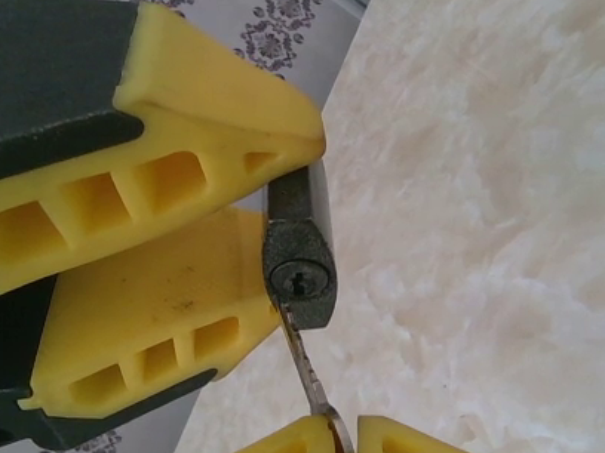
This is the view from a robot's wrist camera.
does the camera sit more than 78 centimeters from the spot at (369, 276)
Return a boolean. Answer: False
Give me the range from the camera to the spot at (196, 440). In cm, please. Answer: It's about 53.7 centimeters away.
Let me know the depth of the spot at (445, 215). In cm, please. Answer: Around 35.2 centimeters.
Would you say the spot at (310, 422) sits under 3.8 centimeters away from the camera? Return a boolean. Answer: False
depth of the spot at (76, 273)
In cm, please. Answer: Somewhere near 12.5 centimeters.
